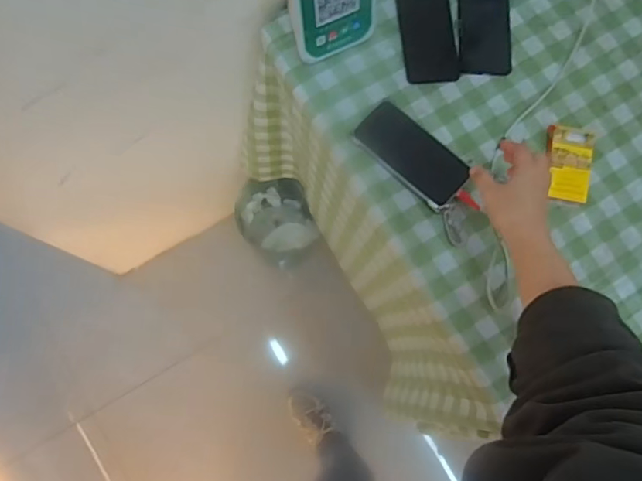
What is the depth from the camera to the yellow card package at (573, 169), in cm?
67.1
